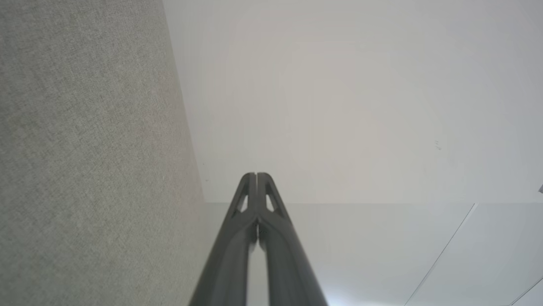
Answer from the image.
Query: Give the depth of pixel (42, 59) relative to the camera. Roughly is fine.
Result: 5 inches
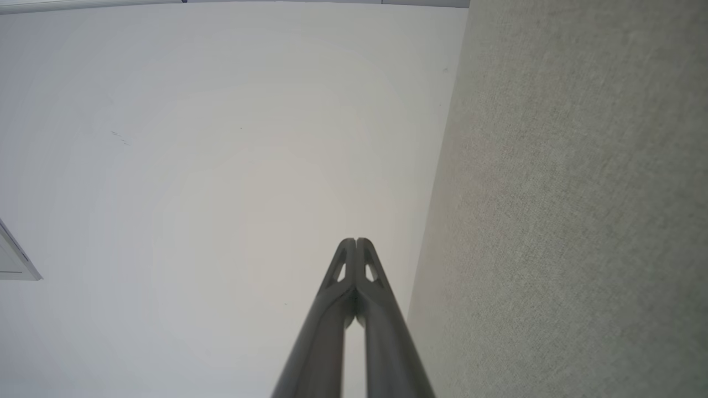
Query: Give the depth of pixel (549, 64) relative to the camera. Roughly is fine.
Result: 7 inches
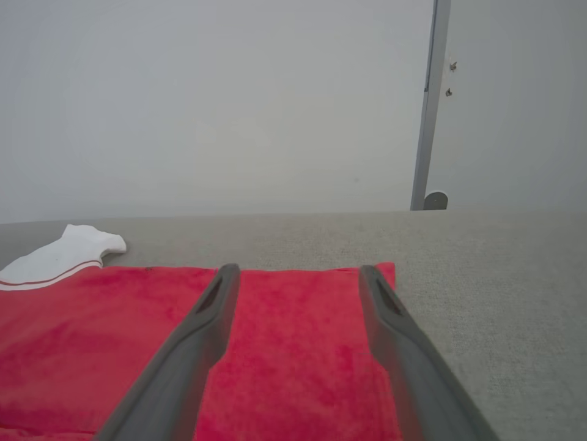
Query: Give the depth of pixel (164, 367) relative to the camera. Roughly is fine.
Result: 3 inches
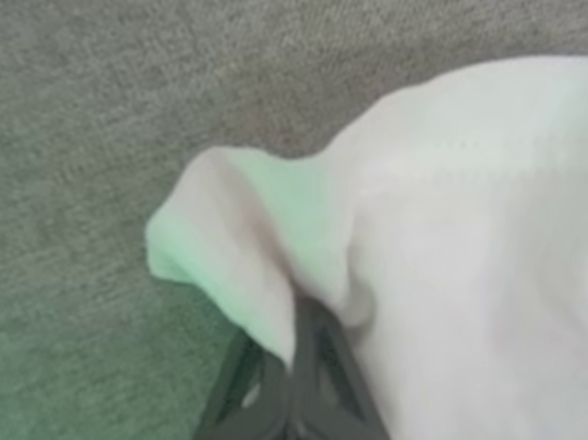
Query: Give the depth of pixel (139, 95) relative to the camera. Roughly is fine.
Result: 4 inches
